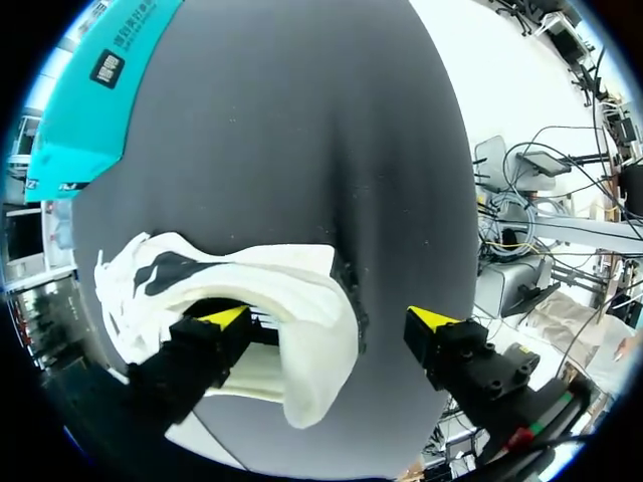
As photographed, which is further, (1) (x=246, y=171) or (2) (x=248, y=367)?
(1) (x=246, y=171)

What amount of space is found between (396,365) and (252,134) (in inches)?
10.31

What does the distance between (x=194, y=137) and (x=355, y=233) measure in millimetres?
183

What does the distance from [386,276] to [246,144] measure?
6.57 inches

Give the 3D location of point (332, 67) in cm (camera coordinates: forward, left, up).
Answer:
(15.5, -0.6, 16.2)

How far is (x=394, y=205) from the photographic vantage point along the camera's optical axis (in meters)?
0.166

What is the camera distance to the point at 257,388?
0.328 ft

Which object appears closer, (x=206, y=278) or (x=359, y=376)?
(x=206, y=278)

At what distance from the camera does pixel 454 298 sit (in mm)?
172

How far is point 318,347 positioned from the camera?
2.80 inches

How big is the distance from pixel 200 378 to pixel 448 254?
0.643 feet

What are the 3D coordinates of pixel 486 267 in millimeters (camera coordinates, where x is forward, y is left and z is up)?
(693, -676, -128)

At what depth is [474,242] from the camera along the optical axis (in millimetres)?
166

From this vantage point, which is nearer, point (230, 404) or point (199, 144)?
point (199, 144)

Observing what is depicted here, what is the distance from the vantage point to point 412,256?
16.9cm

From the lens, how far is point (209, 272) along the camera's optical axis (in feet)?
0.326

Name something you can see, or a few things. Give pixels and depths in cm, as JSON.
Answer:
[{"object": "shoe", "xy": [291, 292], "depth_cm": 8.7}, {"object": "table", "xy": [302, 121], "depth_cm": 16.2}]

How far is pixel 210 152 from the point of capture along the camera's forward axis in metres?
0.167
